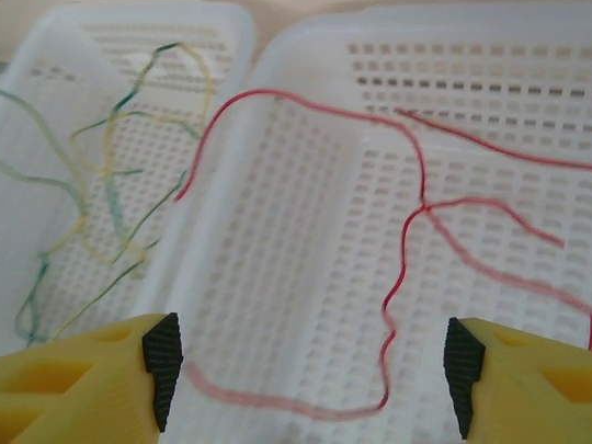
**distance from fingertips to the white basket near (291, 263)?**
I estimate 20 centimetres.

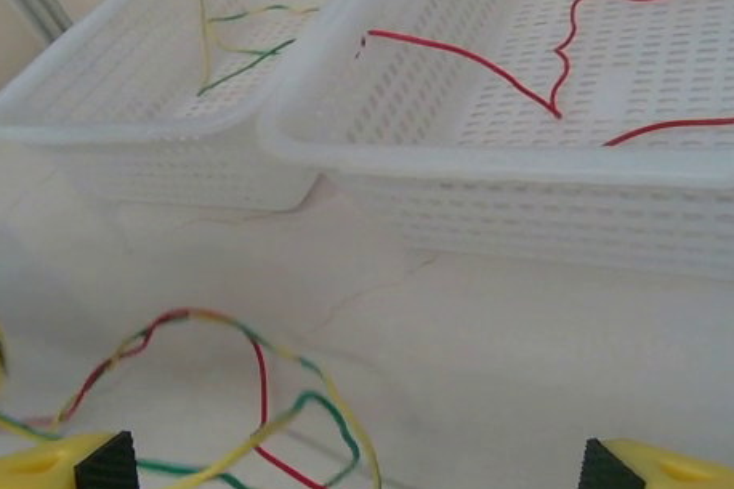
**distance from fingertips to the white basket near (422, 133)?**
I estimate 32 centimetres.

